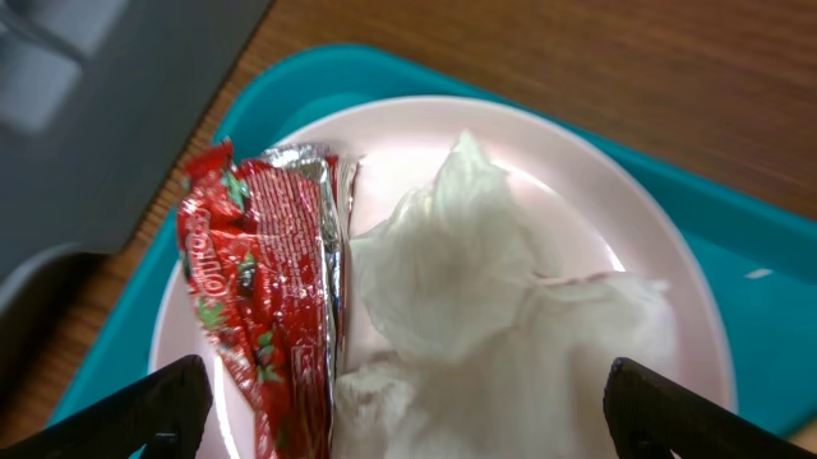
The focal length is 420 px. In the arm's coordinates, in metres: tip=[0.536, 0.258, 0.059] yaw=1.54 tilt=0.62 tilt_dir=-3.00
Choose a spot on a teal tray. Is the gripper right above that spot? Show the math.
Teal tray: at (747, 237)
Spot straight below the gripper: (421, 354)
Error right in the picture ≈ 0.111 m
Error up in the picture ≈ 0.040 m
Picture right, in the arm's axes = (cos(yaw), sin(yaw)) = (cos(1.54), sin(1.54)) = (0.031, 1.000)
Picture up, in the arm's axes = (-sin(yaw), cos(yaw)) = (-1.000, 0.031)
Move = error right × picture right + error up × picture up = 0.111 × (0.031, 1.000) + 0.040 × (-1.000, 0.031) = (-0.037, 0.112) m
Goal = tip + move = (0.536, 0.258) + (-0.037, 0.112) = (0.499, 0.370) m
Length of the move = √((-0.037)² + 0.112²) = 0.118 m
Lined up (within 0.02 m)? 0.118 ≥ 0.02, so no
